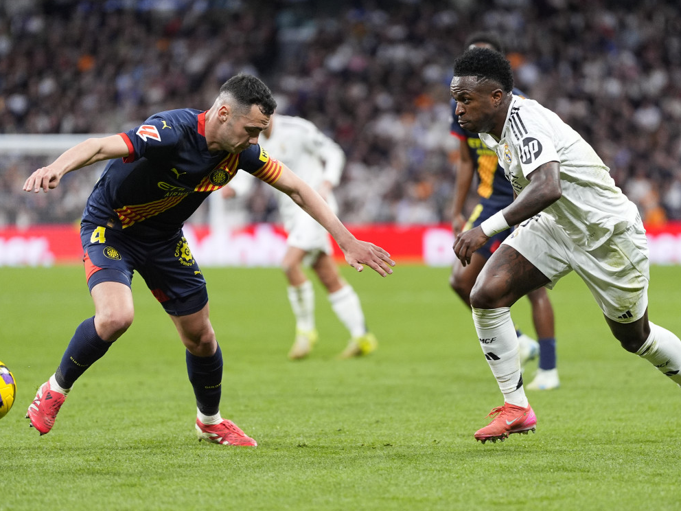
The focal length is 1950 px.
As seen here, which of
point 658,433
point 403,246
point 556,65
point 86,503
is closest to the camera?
point 86,503

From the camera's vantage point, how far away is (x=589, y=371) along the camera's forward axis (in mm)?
17159

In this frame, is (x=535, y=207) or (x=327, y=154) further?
(x=327, y=154)

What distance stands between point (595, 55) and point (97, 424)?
1576 inches

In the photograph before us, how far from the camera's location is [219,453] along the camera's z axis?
10194mm

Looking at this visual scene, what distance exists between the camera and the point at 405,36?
54279mm

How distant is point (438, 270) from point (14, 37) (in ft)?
74.3

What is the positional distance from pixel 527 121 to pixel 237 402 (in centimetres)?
503

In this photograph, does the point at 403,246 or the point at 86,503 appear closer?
the point at 86,503

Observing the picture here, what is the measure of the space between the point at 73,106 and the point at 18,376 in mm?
37424

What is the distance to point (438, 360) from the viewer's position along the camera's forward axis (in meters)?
19.2

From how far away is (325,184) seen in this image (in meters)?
19.1

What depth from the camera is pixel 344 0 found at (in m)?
57.9

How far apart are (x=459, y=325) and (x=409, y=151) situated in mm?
23841

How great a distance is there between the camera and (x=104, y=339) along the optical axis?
10.1m

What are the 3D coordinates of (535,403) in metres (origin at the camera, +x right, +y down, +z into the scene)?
(1.37, 1.04, 13.70)

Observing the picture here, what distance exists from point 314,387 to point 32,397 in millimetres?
2349

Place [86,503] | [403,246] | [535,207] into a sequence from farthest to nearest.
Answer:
1. [403,246]
2. [535,207]
3. [86,503]

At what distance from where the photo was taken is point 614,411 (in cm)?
1296

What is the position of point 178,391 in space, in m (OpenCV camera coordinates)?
(-1.28, 1.07, 15.30)

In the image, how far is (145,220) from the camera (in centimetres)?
1055

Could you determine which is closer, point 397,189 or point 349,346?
point 349,346

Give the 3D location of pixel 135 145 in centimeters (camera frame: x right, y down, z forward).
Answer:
(-100, -54, 952)
